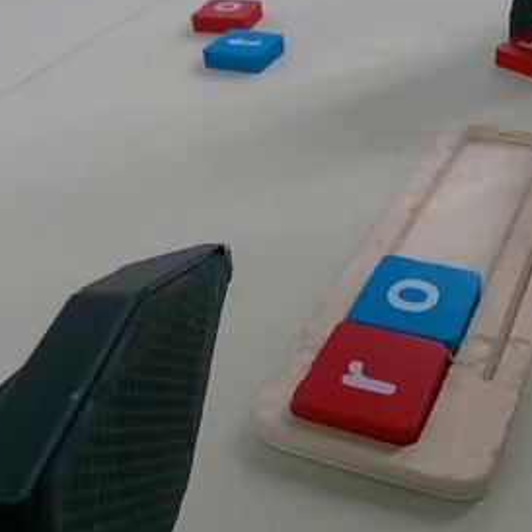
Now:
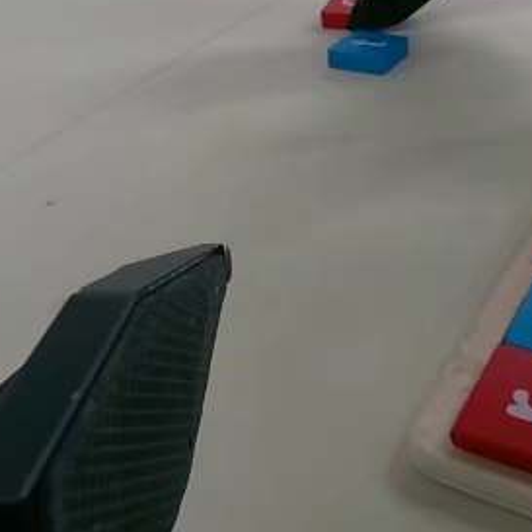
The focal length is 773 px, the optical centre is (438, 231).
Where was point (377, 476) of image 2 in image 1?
[224, 448]
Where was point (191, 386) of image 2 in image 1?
on the gripper
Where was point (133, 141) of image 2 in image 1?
[6, 148]
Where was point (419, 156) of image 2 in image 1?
[288, 151]
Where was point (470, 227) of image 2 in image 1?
[330, 215]
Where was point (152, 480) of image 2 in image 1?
on the gripper
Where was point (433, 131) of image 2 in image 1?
[303, 126]
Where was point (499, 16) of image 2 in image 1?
[375, 11]
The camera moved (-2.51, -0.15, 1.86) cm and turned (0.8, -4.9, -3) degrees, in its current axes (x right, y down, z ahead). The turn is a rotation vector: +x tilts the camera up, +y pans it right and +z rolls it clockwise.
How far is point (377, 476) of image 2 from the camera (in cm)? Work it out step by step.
In image 1: (224, 448)
Lens distortion: small
With the camera's turn undone = (224, 448) rotated by (-0.8, 4.9, 3) degrees = (282, 446)
Disparity in x = 282 - 377 = -95 px
Pixels from centre = 282 - 438 = -156 px
Depth = (focal length · move right - pixels from centre · move ahead) / disparity = (773 · (-2.51) - (-156) · 1.86) / (-95) = (-1940.23 - (-290.16)) / (-95) = -1650.07 / (-95) = 17.4 cm
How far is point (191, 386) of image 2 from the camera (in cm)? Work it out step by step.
In image 1: it moves with the camera, so can't triangulate
Depth by eye ≈ 9.1 cm
